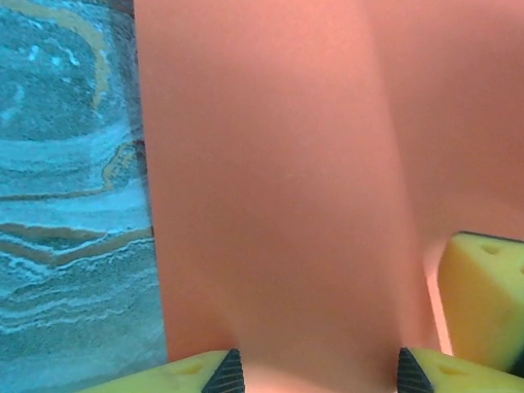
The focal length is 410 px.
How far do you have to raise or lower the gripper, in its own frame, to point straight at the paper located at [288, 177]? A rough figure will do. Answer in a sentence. Go 0.04 m up.
